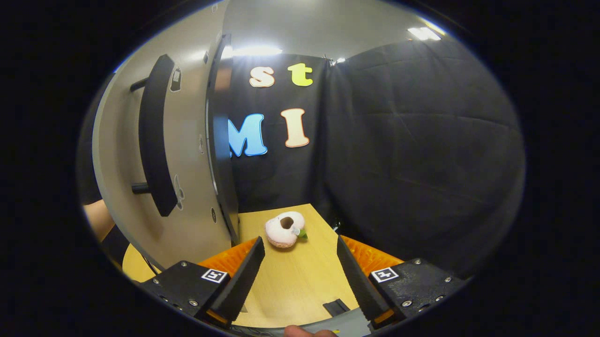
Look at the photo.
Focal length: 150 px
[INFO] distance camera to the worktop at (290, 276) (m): 0.385
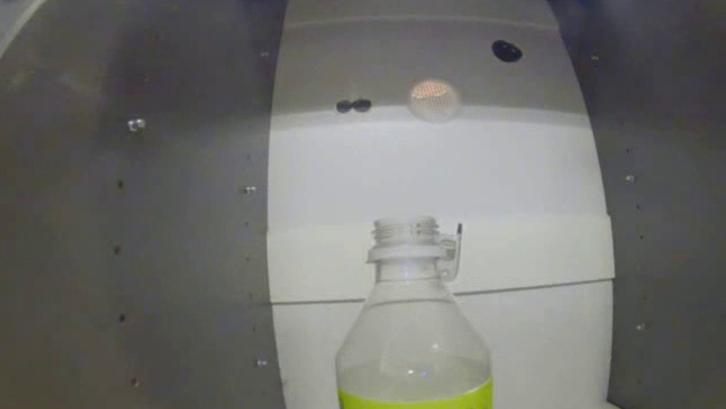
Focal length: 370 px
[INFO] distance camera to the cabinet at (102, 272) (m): 0.127
